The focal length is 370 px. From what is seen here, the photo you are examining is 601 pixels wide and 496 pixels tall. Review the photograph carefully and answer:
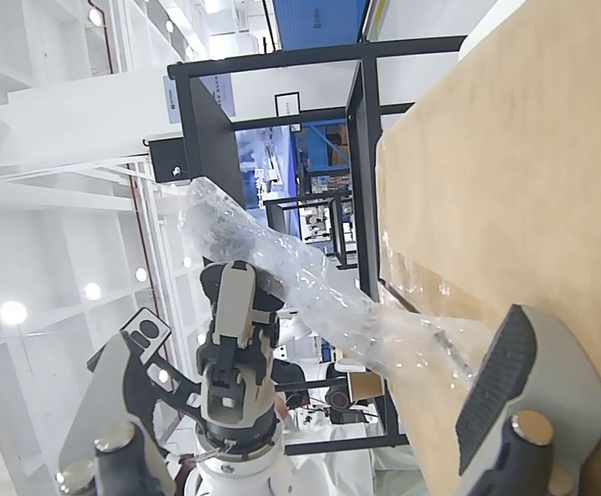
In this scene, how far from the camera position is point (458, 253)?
15.0cm

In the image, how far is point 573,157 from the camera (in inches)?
3.15

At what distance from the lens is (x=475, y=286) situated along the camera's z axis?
135 mm

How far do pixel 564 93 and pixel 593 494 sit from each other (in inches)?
3.61

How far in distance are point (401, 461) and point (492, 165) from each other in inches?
56.07

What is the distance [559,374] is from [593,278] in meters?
0.023

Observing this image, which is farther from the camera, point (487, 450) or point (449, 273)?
point (449, 273)

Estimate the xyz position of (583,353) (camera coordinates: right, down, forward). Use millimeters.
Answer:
(65, 24, 76)

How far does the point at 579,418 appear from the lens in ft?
0.227

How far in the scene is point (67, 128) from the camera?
11.176 feet

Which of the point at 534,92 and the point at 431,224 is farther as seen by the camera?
the point at 431,224

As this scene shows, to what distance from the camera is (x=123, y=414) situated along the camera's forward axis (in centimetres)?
8.5

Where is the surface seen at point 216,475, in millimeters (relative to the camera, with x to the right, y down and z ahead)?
(-73, 194, 297)

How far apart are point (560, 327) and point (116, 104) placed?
12.856 ft

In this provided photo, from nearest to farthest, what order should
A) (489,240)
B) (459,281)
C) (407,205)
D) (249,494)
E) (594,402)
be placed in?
(594,402)
(489,240)
(459,281)
(407,205)
(249,494)

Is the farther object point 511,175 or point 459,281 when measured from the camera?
point 459,281

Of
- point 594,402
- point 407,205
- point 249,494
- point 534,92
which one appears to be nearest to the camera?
point 594,402

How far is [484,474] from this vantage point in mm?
66

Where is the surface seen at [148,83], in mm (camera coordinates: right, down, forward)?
(-1322, -1410, 3404)

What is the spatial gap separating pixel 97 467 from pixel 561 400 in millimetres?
98

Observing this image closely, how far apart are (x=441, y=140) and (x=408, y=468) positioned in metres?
1.444

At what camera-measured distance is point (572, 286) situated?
0.082 meters

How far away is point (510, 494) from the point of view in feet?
0.195
